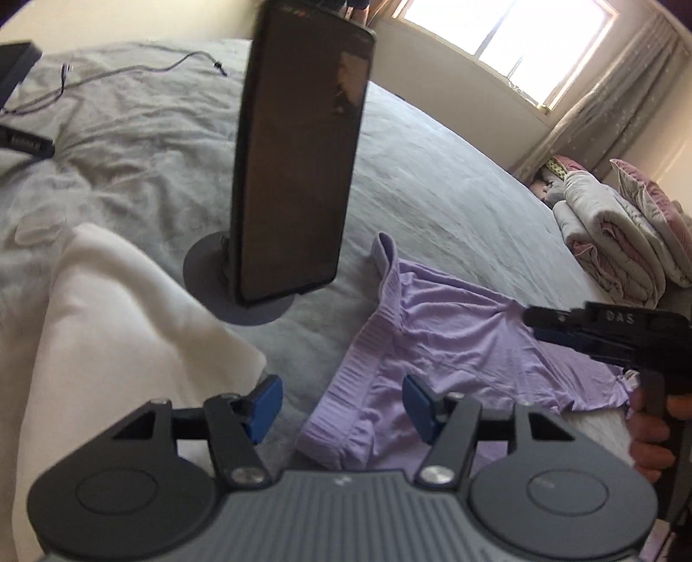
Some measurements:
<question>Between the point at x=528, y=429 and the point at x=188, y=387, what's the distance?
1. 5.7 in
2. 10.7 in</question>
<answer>1</answer>
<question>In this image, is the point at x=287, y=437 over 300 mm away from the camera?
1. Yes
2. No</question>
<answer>2</answer>
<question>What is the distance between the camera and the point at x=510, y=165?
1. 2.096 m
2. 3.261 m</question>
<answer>1</answer>
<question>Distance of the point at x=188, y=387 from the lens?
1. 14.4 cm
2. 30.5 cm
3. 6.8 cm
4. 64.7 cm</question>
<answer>1</answer>
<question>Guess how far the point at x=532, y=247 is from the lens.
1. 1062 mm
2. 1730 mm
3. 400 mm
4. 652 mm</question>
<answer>4</answer>
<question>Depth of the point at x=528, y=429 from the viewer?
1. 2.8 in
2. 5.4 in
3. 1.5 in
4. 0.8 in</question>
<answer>1</answer>
